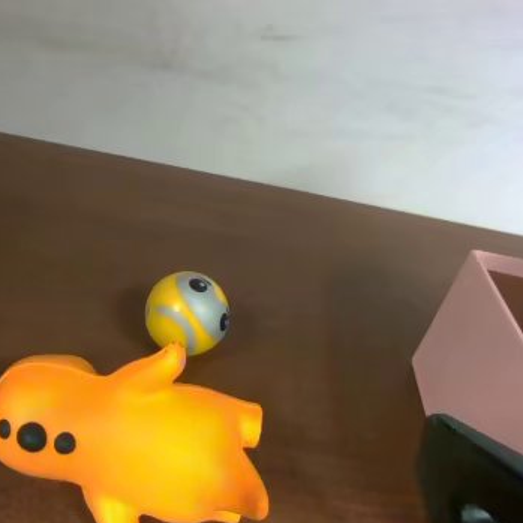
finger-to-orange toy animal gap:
12.8 cm.
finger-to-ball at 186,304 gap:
21.2 cm.
